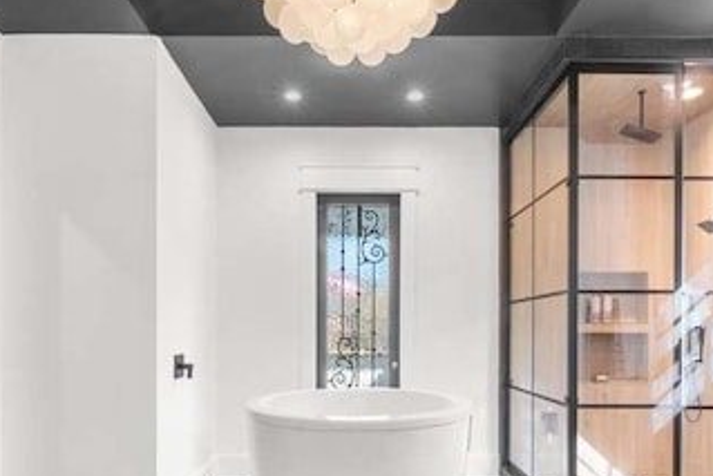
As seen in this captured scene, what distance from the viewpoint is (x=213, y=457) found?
413 cm

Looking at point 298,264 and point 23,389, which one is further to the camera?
point 298,264

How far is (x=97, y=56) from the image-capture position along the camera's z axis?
10.6 ft

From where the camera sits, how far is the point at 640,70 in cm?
339

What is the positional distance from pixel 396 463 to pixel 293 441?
0.44m

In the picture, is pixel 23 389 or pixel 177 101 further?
pixel 177 101

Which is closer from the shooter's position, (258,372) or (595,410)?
(595,410)

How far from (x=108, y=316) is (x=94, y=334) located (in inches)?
4.5

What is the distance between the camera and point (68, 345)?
302 cm

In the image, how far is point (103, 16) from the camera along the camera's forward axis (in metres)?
3.08

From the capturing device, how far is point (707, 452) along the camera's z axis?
10.4 feet

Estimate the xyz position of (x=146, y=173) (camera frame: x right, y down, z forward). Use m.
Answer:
(-1.07, -0.31, 3.16)

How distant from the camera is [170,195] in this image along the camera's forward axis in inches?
135

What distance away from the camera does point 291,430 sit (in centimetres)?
248

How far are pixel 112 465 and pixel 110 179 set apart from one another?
57.2 inches

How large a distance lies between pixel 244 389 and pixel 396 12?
10.1 feet

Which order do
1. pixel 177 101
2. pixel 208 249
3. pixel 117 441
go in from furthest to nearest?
pixel 208 249
pixel 177 101
pixel 117 441

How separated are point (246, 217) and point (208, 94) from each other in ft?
3.02

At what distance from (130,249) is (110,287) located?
22cm

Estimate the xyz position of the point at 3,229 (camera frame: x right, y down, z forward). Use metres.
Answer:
(-1.78, -0.02, 3.10)

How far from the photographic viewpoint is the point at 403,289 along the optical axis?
14.7 feet

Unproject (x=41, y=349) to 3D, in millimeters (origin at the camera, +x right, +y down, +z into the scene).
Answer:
(-1594, 579, 3019)

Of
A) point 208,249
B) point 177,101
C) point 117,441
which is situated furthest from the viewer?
point 208,249
